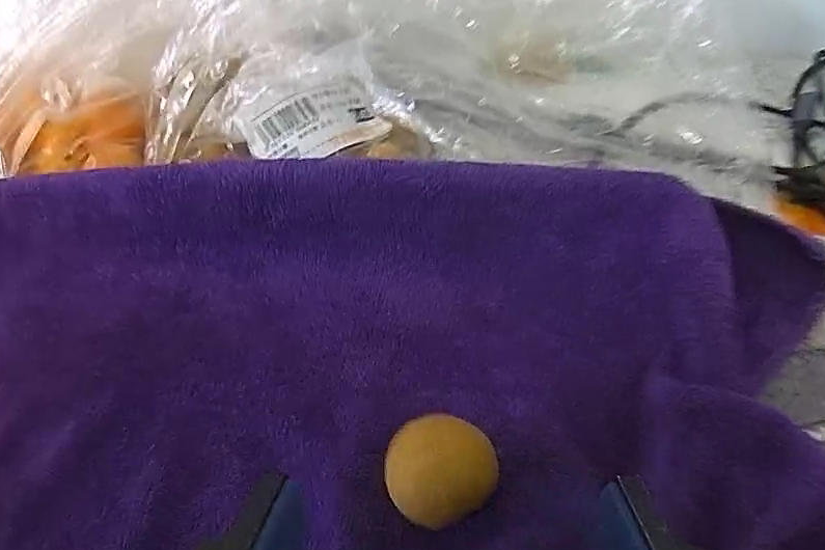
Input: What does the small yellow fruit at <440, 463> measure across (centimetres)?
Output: ~2.7 centimeters
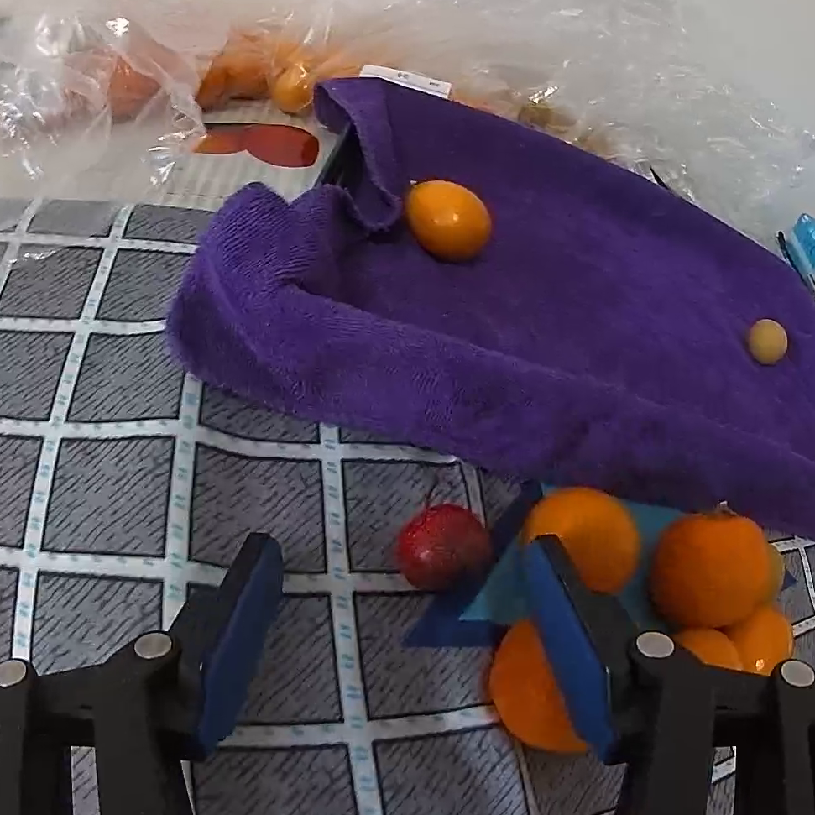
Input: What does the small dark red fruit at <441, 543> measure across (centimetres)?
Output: ~2.4 centimeters
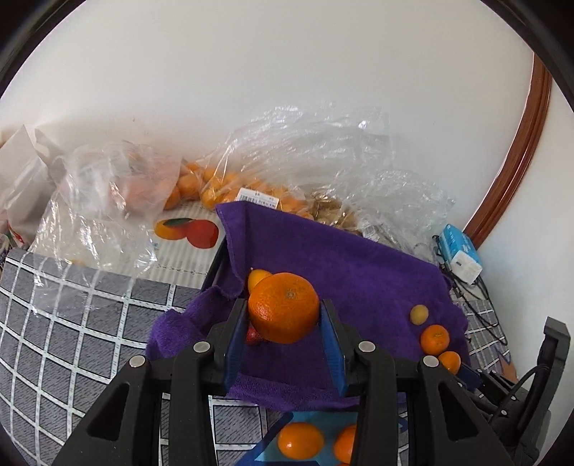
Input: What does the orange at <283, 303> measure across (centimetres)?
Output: ~3.7 centimeters
